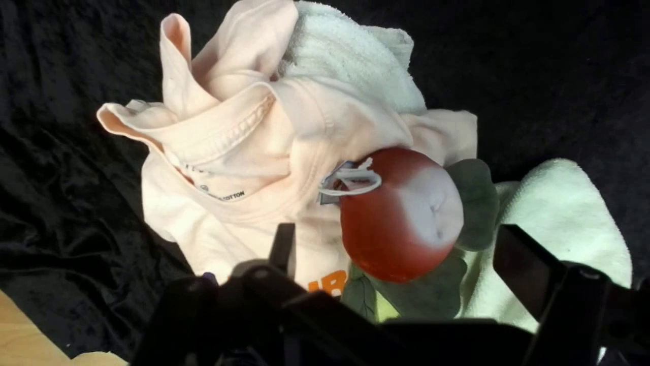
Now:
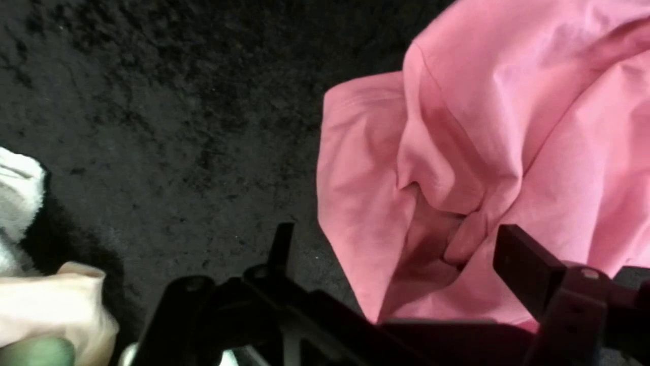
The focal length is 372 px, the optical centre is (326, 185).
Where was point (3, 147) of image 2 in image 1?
[374, 28]
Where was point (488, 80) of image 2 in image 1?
out of view
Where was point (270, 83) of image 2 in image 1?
out of view
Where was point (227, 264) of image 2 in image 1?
[577, 91]
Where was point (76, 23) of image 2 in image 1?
out of view
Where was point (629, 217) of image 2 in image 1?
out of view
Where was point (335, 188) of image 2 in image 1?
out of view
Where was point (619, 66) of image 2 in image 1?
out of view
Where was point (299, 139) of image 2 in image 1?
out of view
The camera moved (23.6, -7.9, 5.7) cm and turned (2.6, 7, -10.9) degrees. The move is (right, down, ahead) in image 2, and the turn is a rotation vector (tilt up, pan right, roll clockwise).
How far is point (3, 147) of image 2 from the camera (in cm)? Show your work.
Same point in image 1: (374, 28)
Lens distortion: small
Without the rotation = (374, 28) rotated by (-2.6, -7, 10.9) degrees = (354, 57)
Shift in x = 354 - 3 = 351 px
Pixels from centre = 354 - 326 = 28 px
Depth = (focal length * move right - pixels from centre * move ahead) / shift = (372 * 23.6 - 28 * 5.7) / 351 = (8779.2 - 159.6) / 351 = 8619.6 / 351 = 24.6 cm
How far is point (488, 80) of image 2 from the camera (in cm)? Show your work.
Same point in image 1: out of view, so can't triangulate
Estimated depth: about 17.7 cm
